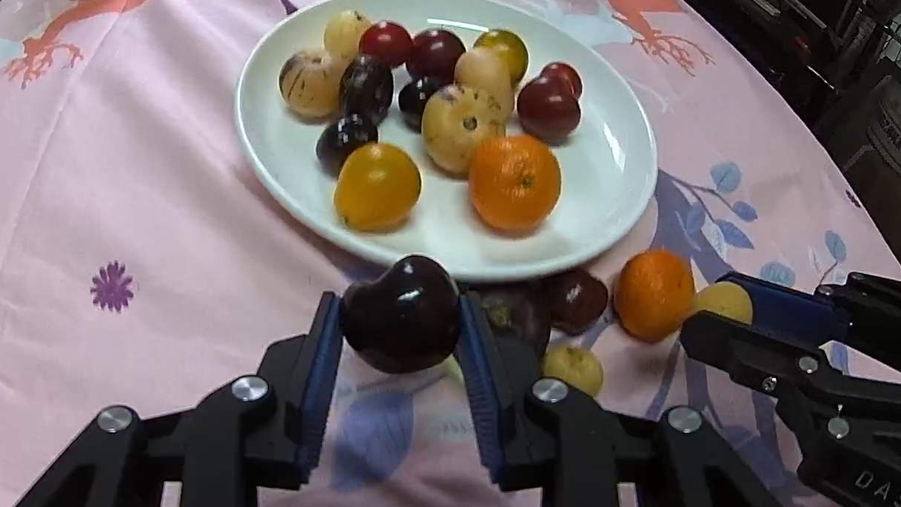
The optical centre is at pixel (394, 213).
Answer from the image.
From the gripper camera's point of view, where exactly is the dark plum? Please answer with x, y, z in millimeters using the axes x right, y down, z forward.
[1, 31, 108]
